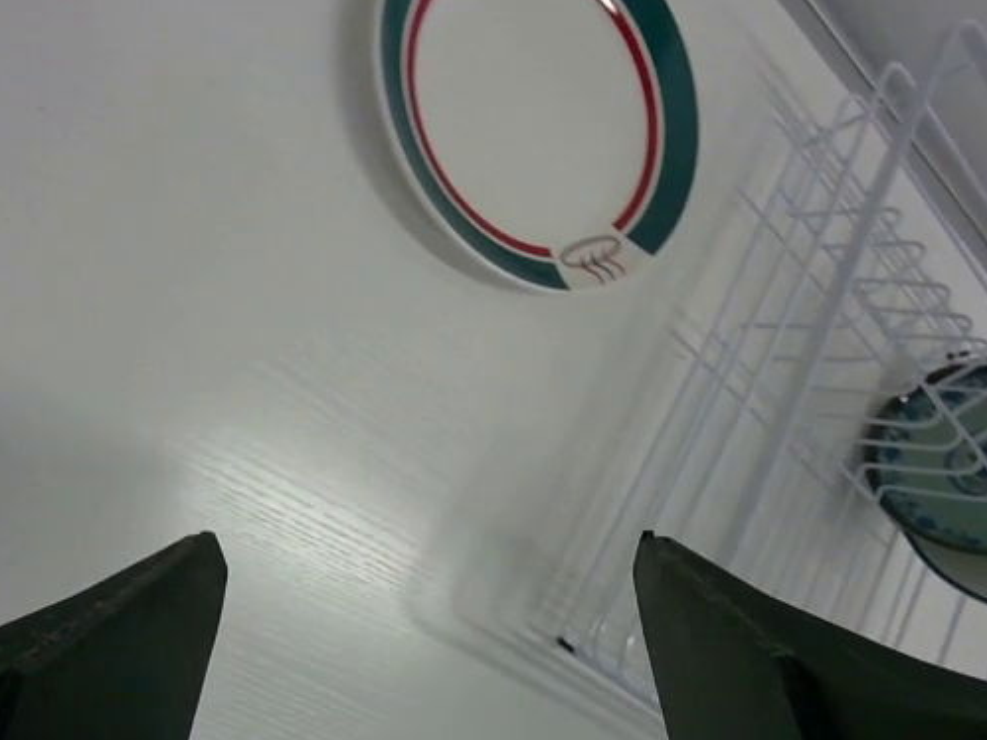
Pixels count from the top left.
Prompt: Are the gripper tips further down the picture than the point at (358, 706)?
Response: No.

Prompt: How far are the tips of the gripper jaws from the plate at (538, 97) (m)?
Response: Around 0.327m to the plate at (538, 97).

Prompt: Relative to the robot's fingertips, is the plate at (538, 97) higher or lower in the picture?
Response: The plate at (538, 97) is higher in the picture.

